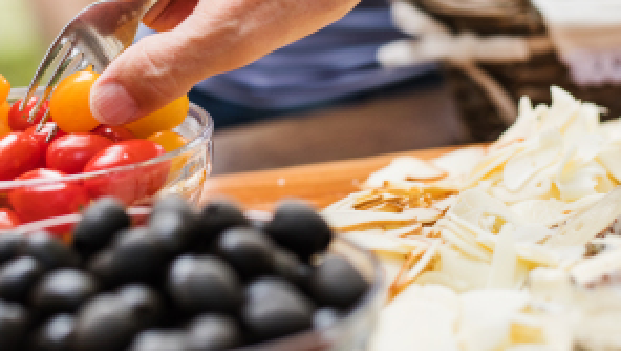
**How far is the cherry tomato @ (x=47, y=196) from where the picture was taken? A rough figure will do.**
0.51 m

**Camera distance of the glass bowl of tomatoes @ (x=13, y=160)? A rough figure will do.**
0.54 m

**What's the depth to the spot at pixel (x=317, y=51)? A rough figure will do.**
0.94 m

